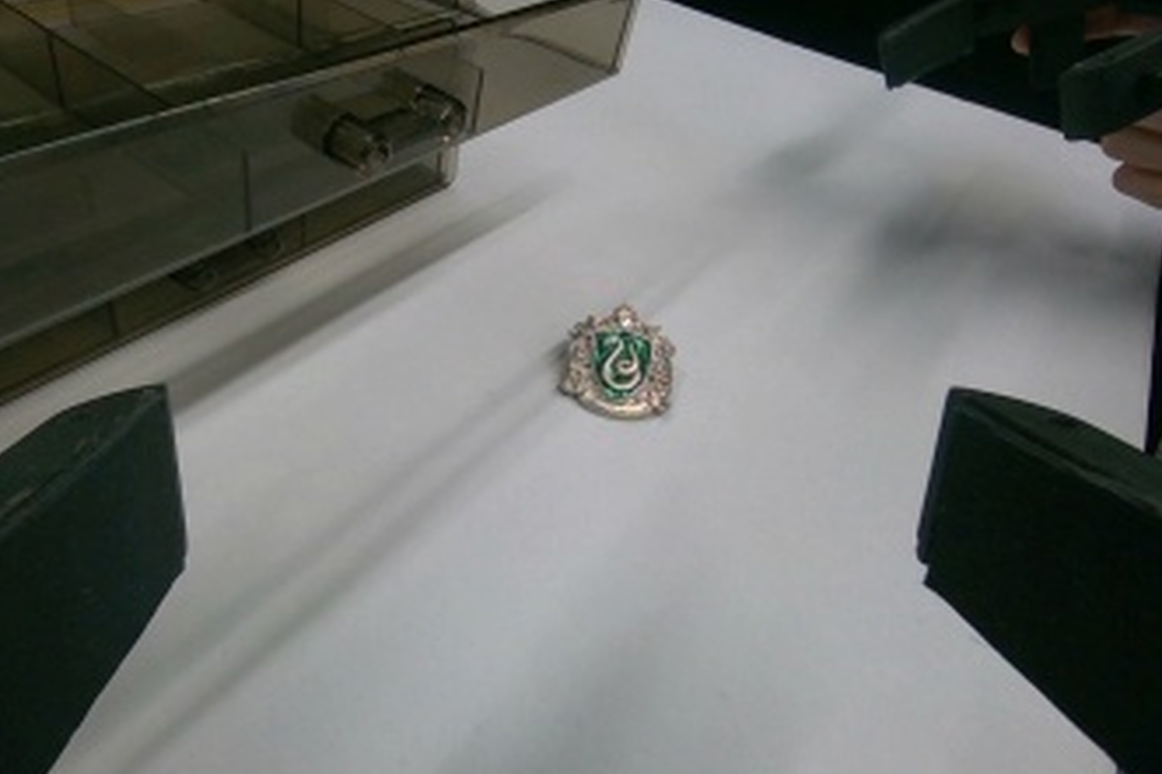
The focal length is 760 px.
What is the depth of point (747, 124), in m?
0.418
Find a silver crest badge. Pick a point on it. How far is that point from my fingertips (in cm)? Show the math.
Where the fingertips would meet: pixel (548, 411), depth ≈ 11.4 cm
Silver crest badge: pixel (621, 351), depth ≈ 23.7 cm
Forward = object depth - fingertip depth = 23.7 - 11.4 = 12.3 cm
Right of the fingertips ≈ 3.3 cm
Down from the fingertips ≈ -1.0 cm
Straight-line distance = sqrt(forward^2 + right^2 + down^2) = sqrt(12.3^2 + 3.3^2 + (-1.0)^2) = 12.8 cm
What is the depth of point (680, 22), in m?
0.531
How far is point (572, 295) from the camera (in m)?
0.276
